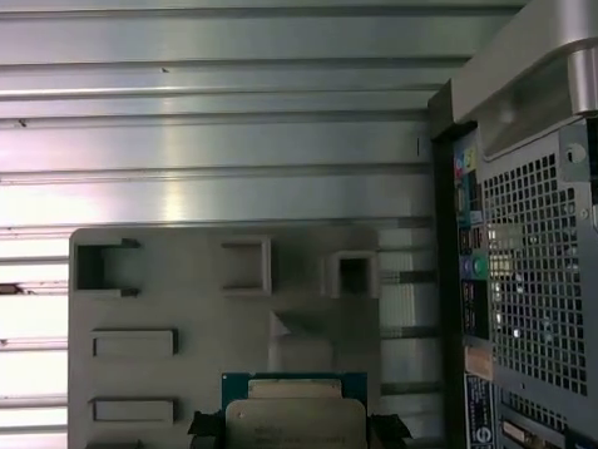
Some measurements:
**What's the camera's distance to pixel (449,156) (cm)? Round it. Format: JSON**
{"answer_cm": 35}

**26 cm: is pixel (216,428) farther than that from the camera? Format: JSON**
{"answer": false}

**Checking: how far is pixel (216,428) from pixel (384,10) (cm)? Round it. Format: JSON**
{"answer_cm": 34}

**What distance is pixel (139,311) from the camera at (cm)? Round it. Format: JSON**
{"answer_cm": 34}

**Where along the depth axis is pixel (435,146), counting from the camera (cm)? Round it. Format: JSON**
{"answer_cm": 35}

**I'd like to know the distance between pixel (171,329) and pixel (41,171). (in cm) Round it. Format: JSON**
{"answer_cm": 15}

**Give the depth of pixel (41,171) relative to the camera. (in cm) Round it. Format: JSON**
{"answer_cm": 35}

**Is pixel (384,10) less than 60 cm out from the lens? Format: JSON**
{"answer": true}

